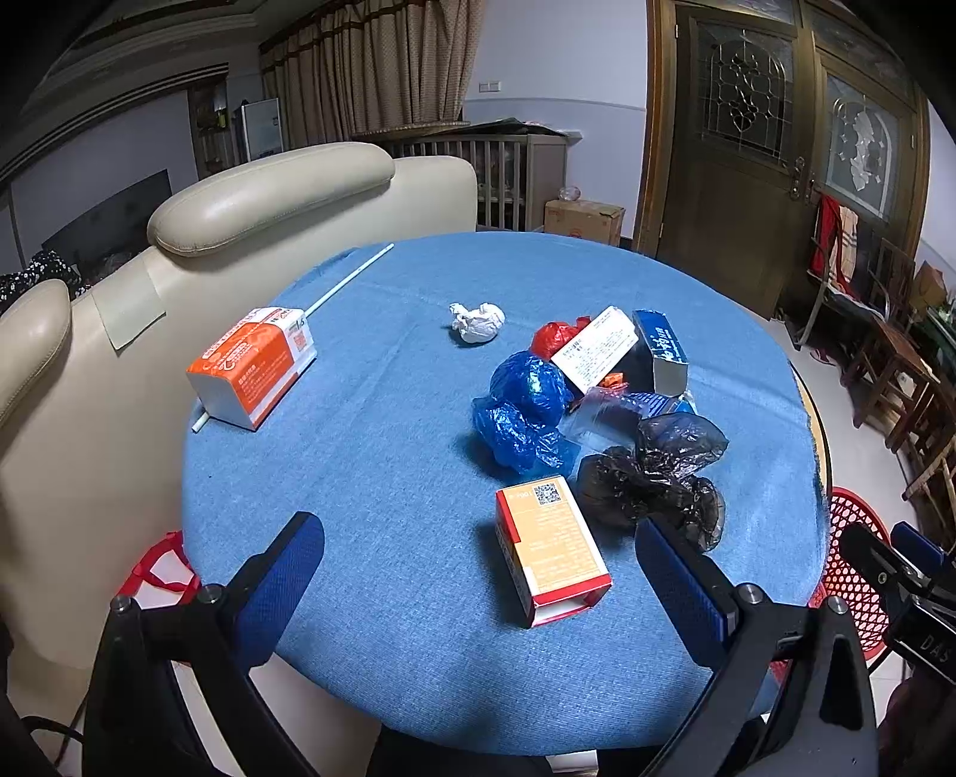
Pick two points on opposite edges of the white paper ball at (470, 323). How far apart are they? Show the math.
Real span ~ 6.5 cm
Edge pixels: (451, 324), (504, 323)
Apparent span = sqrt((504 - 451)**2 + (324 - 323)**2) = 53 px
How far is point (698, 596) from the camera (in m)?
0.066
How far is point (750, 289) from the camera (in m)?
1.851
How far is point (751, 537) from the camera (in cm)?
22.9
